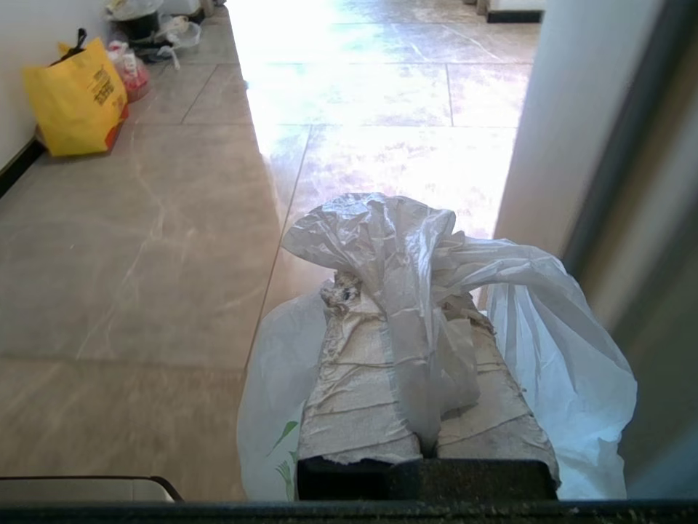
Query: the camera and the spot at pixel [206, 158] more than 0.7 m apart?
Result: Yes.
Query: is the spot at pixel [99, 67] behind the spot at pixel [181, 217] depth-wise
Result: Yes.
Query: Please determine whether the spot at pixel [184, 75] is closer to the camera than the spot at pixel [249, 212].
Result: No.
Query: What's the length of the vector from the spot at pixel [181, 217] to the spot at pixel [99, 67]?
Result: 0.56 m.
